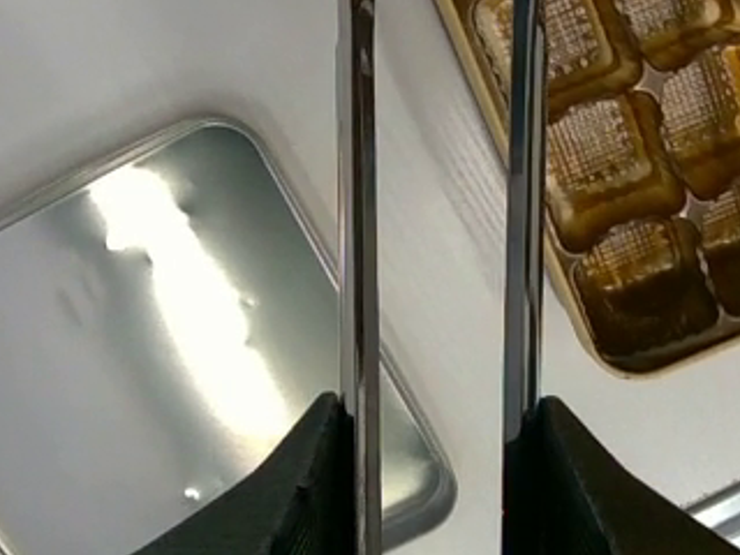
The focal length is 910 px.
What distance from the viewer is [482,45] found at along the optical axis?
0.283 meters

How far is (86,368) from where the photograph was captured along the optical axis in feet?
1.161

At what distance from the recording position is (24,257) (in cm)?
34.1

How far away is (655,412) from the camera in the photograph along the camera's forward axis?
14.01 inches

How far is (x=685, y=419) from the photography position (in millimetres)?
357

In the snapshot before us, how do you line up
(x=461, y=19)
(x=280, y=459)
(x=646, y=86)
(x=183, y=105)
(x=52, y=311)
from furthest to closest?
(x=52, y=311) → (x=183, y=105) → (x=646, y=86) → (x=461, y=19) → (x=280, y=459)

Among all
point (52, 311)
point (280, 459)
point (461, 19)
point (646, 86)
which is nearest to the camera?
point (280, 459)

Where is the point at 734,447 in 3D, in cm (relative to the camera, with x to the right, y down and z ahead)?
(15.0, 7.0, 36.0)

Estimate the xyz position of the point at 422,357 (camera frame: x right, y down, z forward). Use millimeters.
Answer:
(20, 31, 351)

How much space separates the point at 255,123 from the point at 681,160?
0.147m

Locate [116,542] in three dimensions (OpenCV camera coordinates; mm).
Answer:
(-102, 108, 377)

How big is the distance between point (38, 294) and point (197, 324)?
5.8 centimetres

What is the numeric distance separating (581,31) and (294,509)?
0.781ft

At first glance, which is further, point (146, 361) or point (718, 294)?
point (146, 361)

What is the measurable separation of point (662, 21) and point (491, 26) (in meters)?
0.059

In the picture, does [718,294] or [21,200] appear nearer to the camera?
[718,294]

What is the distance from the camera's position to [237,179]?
0.330 meters

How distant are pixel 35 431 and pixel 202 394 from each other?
0.218 ft

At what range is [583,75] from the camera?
11.77 inches

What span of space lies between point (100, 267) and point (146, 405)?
5.7 cm

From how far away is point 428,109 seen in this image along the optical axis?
0.323 m

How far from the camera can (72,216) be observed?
33.6 centimetres

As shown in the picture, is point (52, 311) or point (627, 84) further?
point (52, 311)
